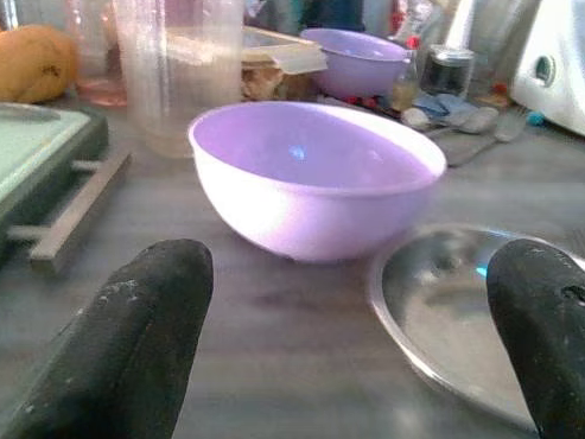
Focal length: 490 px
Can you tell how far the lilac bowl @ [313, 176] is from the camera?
around 31 cm
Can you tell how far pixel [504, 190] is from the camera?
around 40 cm
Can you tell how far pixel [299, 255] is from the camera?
around 24 cm
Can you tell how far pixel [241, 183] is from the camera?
around 22 cm
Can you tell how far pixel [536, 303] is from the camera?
around 8 cm
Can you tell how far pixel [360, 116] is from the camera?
around 32 cm
